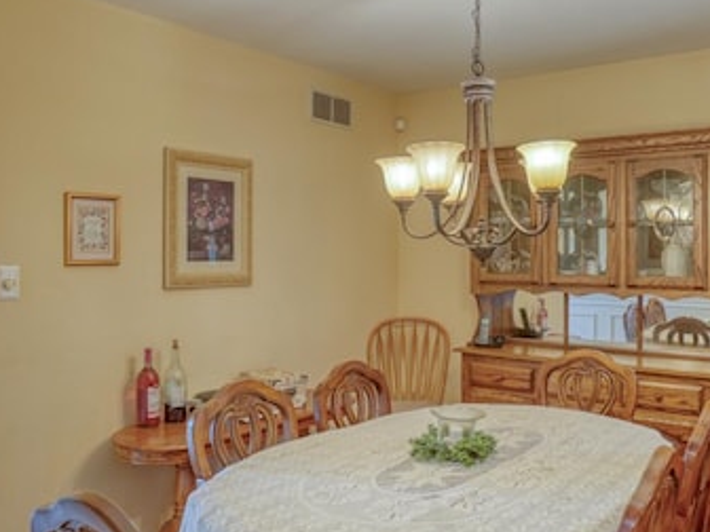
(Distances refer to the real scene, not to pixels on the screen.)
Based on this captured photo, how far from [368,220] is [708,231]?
201 cm

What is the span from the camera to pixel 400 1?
9.37 feet

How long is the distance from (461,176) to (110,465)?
6.45 feet

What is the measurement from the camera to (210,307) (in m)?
3.43

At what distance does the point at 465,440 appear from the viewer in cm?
209

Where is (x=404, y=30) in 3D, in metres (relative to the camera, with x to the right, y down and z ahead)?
(0.24, -1.11, 3.23)

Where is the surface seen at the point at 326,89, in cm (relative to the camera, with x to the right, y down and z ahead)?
(-16, -104, 406)

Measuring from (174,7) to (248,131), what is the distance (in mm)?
768

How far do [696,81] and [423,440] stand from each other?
259 cm

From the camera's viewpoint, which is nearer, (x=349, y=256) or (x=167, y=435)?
(x=167, y=435)

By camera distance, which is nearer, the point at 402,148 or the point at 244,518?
the point at 244,518

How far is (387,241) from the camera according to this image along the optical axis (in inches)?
181

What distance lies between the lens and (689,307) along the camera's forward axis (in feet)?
11.8

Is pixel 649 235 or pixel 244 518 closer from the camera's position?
pixel 244 518

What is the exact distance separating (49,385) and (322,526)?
5.50 feet

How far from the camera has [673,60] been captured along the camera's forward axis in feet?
11.8

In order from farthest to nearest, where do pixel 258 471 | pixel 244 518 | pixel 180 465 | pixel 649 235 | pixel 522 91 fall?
pixel 522 91 > pixel 649 235 > pixel 180 465 > pixel 258 471 > pixel 244 518

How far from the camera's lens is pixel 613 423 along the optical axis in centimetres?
249

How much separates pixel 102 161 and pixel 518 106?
95.9 inches

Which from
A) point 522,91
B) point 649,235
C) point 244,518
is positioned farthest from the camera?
point 522,91

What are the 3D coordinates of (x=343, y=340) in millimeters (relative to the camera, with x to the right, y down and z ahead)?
(-67, 460, 4230)

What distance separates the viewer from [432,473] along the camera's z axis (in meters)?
1.94

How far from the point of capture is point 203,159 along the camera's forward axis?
11.0 ft
